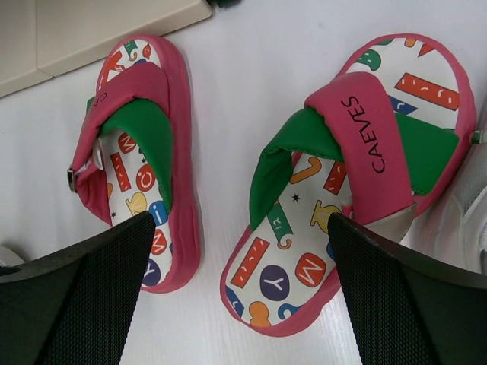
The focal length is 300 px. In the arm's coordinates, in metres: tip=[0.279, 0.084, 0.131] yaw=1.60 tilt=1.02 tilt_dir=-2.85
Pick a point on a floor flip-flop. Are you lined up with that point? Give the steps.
Floor flip-flop: pixel (374, 161)
Going straight down, the gripper lands at: (282, 216)
Error right in the image ≈ 0.065 m
Error up in the image ≈ 0.031 m
Image right, in the arm's axes = (cos(yaw), sin(yaw)) = (cos(1.60), sin(1.60)) = (-0.029, 1.000)
Image up, in the arm's axes = (-sin(yaw), cos(yaw)) = (-1.000, -0.029)
Move = error right × image right + error up × image up = 0.065 × (-0.029, 1.000) + 0.031 × (-1.000, -0.029) = (-0.033, 0.064) m
Target = tip + move = (0.279, 0.084) + (-0.033, 0.064) = (0.246, 0.148) m
Distance to move = √((-0.033)² + 0.064²) = 0.072 m
Lined up (within 0.02 m)? 0.072 ≥ 0.02, so no
